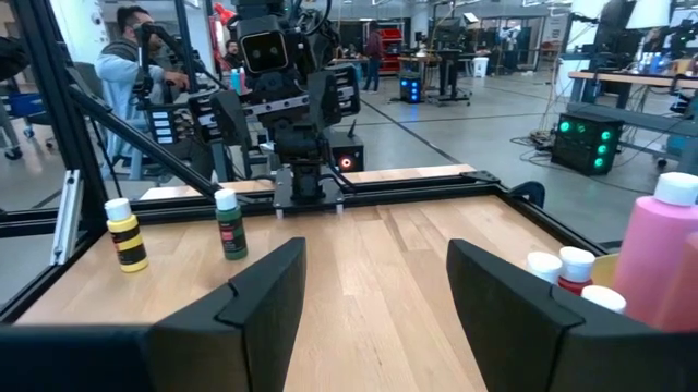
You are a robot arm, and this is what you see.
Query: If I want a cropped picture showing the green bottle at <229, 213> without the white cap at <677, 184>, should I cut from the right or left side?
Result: Right
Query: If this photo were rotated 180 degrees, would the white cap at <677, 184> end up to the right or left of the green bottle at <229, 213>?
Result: Left
